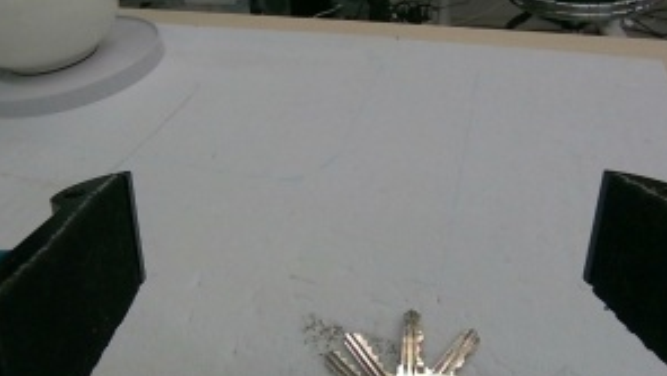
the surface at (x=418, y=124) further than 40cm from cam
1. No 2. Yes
1. No

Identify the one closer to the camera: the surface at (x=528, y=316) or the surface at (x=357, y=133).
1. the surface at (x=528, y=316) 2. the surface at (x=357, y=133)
1. the surface at (x=528, y=316)

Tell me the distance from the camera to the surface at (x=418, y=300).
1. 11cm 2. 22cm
2. 22cm

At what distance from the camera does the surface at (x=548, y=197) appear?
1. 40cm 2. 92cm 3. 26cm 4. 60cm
3. 26cm

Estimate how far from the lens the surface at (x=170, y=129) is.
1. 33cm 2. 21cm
1. 33cm

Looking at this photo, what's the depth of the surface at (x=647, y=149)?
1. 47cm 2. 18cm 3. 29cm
3. 29cm

